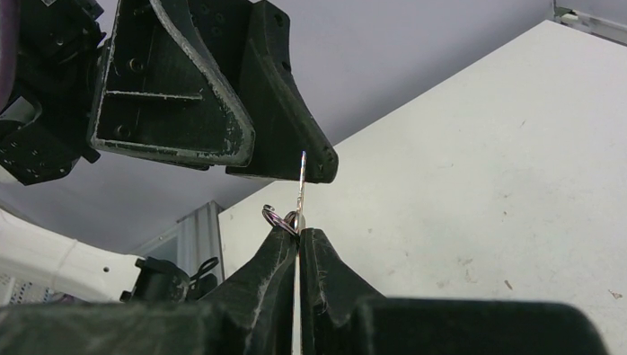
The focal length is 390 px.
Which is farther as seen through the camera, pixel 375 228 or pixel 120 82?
pixel 375 228

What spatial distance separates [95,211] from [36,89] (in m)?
0.566

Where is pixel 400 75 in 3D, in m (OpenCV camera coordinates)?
(0.162, -0.191, 0.737)

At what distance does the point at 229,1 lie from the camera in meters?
0.213

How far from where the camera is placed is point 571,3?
0.700m

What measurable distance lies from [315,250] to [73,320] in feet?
0.288

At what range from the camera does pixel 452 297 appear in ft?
1.450

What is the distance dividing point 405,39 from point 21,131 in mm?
610

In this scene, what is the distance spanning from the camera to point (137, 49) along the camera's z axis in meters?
0.173

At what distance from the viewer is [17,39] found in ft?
0.695

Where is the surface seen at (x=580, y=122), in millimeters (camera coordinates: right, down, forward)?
(356, -73, 525)

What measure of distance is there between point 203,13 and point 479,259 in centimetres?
40.2

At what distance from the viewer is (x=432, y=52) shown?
2.388 ft

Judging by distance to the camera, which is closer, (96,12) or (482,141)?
(96,12)

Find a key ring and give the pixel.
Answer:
(276, 216)

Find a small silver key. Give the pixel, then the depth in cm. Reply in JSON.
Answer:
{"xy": [302, 175], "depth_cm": 16.7}

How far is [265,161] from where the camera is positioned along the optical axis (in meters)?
0.187

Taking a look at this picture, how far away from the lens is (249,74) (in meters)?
0.208

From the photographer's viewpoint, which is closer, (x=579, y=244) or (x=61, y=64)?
(x=61, y=64)
